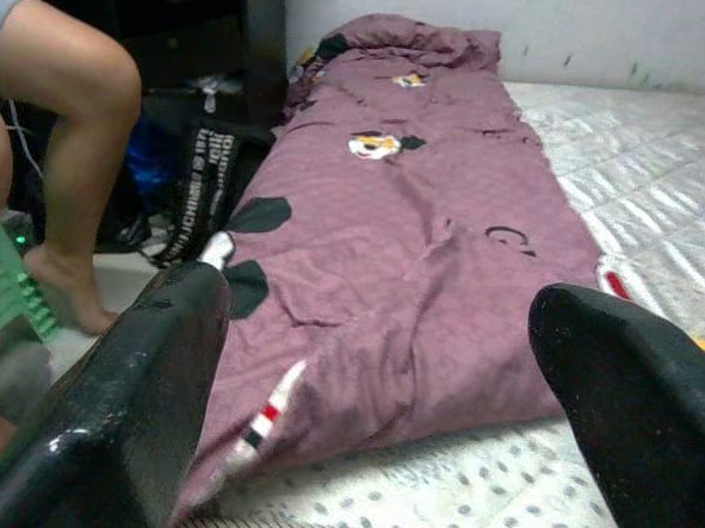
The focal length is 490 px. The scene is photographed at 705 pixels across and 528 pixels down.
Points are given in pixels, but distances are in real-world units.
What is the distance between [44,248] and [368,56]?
0.90 metres

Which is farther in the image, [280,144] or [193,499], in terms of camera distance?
[280,144]

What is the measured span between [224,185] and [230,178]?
0.02m

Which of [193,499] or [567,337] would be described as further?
[193,499]

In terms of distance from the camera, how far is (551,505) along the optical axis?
285 mm

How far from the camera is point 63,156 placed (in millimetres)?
757

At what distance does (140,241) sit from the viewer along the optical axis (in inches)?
48.94

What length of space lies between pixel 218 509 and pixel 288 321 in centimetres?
14.3

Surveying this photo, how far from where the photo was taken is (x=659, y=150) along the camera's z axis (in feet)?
2.93

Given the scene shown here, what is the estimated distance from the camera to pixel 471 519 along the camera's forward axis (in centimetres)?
27.7

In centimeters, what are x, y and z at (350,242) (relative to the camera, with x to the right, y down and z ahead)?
(-0.3, -2.1, 48.6)

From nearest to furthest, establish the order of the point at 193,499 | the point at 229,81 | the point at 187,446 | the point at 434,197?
the point at 187,446, the point at 193,499, the point at 434,197, the point at 229,81

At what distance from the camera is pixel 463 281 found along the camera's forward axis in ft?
1.21

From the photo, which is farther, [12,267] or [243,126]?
[243,126]

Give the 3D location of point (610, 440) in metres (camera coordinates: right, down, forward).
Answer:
(0.041, 0.028, 0.075)

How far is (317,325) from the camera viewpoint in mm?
369

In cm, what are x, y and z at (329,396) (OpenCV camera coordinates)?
(-1.3, 7.4, 26.7)

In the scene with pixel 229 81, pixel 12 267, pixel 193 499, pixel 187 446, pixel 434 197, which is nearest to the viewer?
pixel 187 446

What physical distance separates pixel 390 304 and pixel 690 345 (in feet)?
0.83

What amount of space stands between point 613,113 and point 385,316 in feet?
3.51

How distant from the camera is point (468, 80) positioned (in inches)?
46.64

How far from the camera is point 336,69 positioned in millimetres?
1228

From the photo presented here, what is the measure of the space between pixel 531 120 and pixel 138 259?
980 mm
